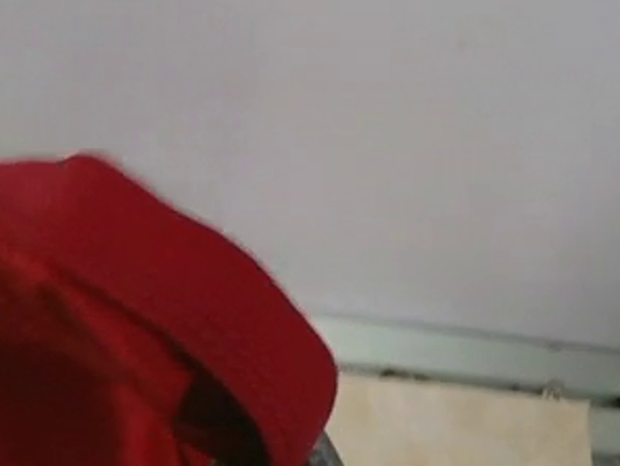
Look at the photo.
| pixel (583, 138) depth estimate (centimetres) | 31.1 |
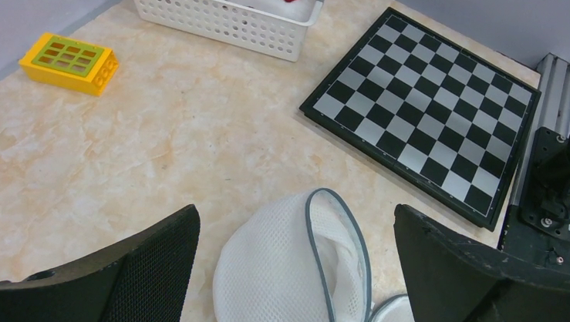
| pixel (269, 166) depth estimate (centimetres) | 46.0 |
